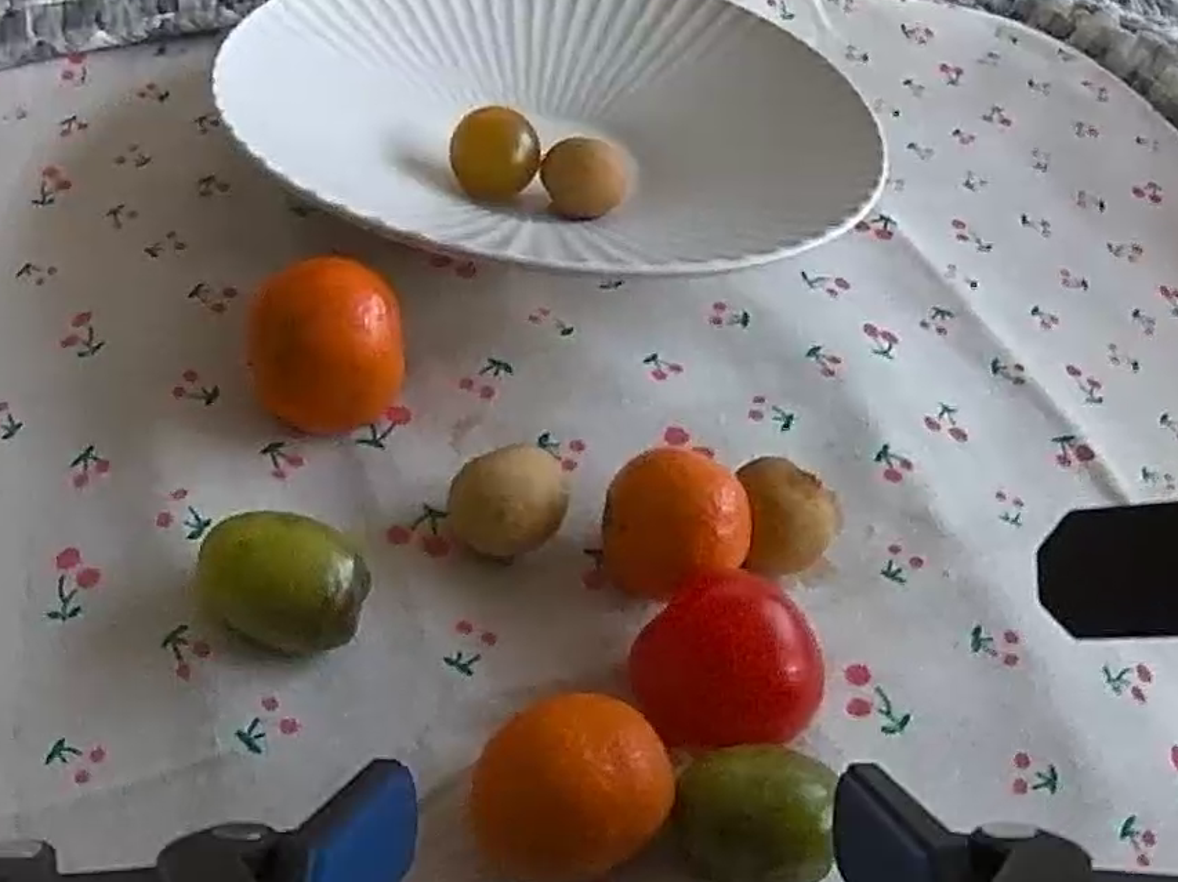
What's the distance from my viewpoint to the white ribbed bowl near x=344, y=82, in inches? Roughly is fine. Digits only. 12
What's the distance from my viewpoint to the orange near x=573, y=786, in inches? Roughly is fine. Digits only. 7
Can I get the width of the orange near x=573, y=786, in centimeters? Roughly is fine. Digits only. 4
